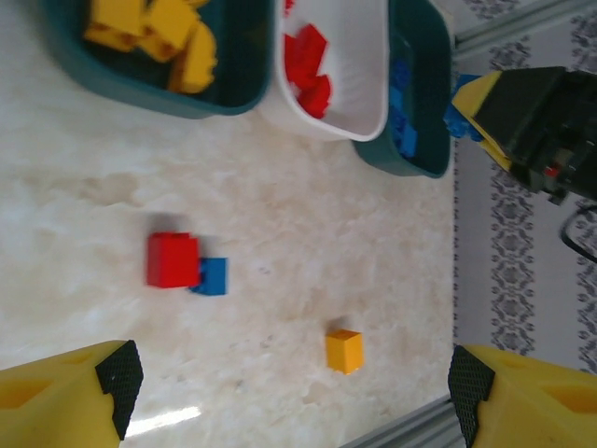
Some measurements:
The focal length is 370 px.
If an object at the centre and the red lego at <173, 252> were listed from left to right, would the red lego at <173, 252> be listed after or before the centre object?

Before

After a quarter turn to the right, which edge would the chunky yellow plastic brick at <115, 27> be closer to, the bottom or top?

Top

